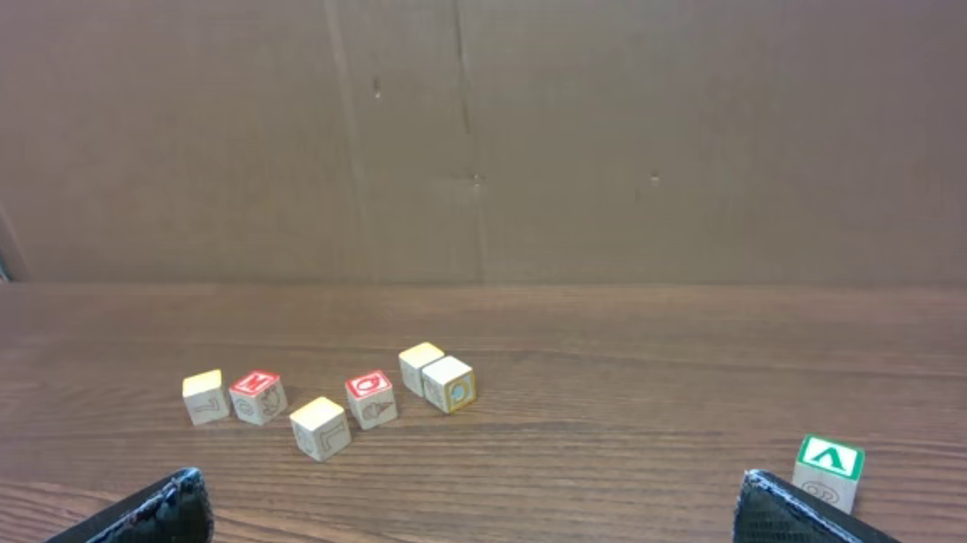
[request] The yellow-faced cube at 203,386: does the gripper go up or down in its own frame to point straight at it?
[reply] Down
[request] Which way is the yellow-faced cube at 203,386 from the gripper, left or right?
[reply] Left
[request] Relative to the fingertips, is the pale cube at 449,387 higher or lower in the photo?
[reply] Higher
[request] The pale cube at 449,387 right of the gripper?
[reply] Nope
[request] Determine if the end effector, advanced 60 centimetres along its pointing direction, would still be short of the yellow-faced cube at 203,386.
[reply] Nope
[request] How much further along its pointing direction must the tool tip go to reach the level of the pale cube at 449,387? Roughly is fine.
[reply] 28 centimetres
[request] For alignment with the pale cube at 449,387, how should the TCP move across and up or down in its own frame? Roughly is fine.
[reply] 2 centimetres left, 17 centimetres down
